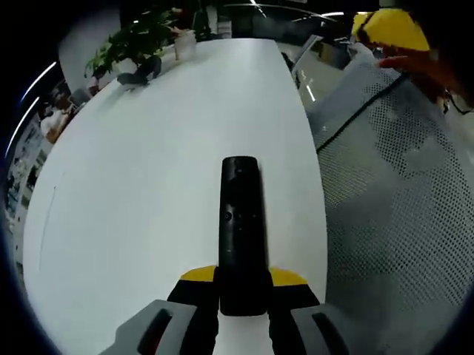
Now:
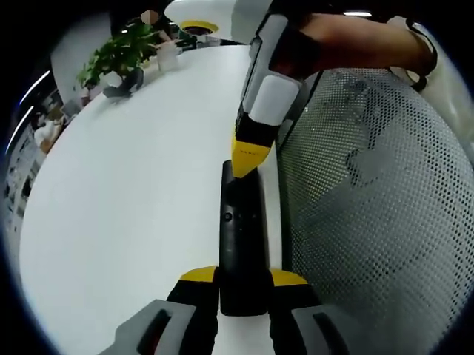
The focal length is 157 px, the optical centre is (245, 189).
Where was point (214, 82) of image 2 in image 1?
[239, 74]
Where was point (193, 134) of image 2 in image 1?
[228, 128]
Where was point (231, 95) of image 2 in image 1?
[261, 90]
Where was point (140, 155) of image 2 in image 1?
[167, 147]
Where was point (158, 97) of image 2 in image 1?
[180, 87]
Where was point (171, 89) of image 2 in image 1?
[193, 78]
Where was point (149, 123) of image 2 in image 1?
[174, 113]
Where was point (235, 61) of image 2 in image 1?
[256, 55]
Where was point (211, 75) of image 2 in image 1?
[234, 67]
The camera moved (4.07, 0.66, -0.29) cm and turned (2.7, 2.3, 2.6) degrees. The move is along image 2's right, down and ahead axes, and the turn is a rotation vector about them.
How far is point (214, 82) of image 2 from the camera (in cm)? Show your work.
Match in image 1: (239, 74)
Lens distortion: too large to triangulate
Depth by eye ≈ 32.8 cm
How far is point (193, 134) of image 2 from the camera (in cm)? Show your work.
Match in image 1: (228, 128)
Lens distortion: too large to triangulate
Depth by eye ≈ 21.3 cm
